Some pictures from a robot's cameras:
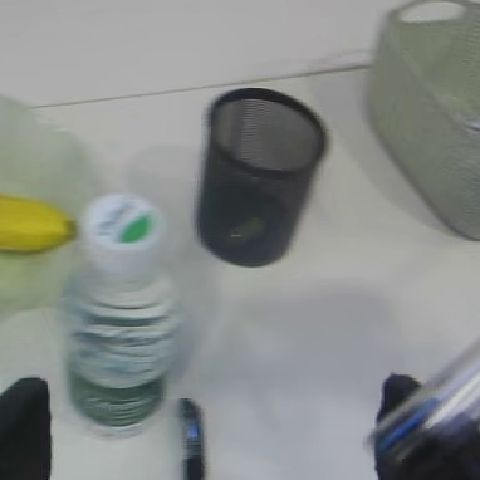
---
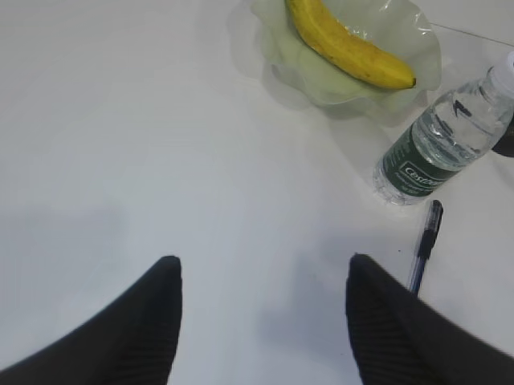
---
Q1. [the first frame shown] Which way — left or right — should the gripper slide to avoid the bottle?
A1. right

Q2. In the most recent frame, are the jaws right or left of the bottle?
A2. left

